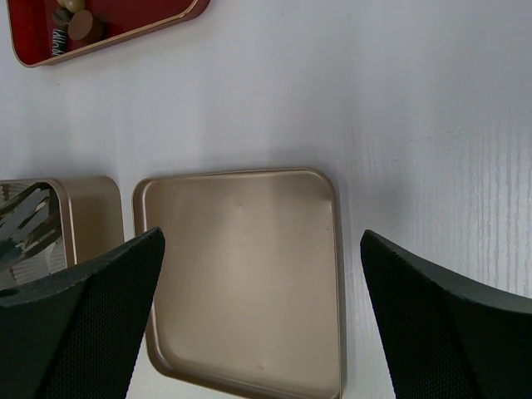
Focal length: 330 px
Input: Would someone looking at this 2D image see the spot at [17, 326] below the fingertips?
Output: yes
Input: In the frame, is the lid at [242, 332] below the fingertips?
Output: yes
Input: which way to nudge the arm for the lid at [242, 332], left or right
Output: left
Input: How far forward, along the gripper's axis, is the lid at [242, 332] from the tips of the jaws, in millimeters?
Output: 8
